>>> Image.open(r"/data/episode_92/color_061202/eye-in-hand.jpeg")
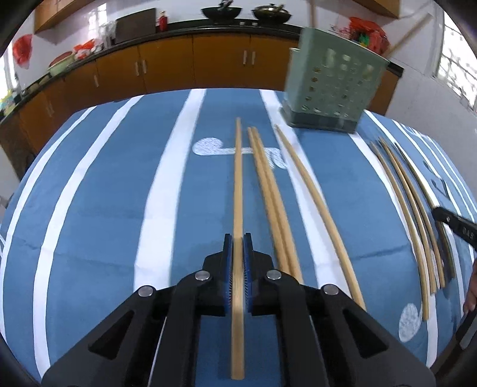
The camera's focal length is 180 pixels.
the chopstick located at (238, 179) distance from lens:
16.5 cm.
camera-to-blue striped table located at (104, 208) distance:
13.9 cm.
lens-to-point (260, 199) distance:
15.7 cm.
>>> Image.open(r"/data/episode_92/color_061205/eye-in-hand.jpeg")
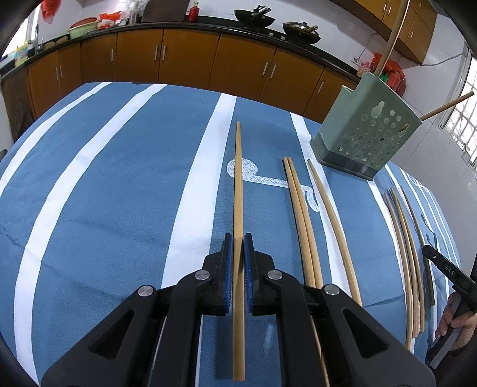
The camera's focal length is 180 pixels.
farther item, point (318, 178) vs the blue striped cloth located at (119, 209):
Point (318, 178).
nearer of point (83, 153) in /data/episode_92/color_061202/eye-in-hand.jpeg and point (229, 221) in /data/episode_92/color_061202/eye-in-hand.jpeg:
Point (229, 221) in /data/episode_92/color_061202/eye-in-hand.jpeg.
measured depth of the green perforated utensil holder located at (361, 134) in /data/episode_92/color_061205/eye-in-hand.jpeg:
19.0 cm.
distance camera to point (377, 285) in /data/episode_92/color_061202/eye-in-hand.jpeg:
10.6 cm.
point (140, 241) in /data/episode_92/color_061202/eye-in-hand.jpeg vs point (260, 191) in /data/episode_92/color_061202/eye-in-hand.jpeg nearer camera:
Point (140, 241) in /data/episode_92/color_061202/eye-in-hand.jpeg.
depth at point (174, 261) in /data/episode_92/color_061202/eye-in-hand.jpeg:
11.7 cm.
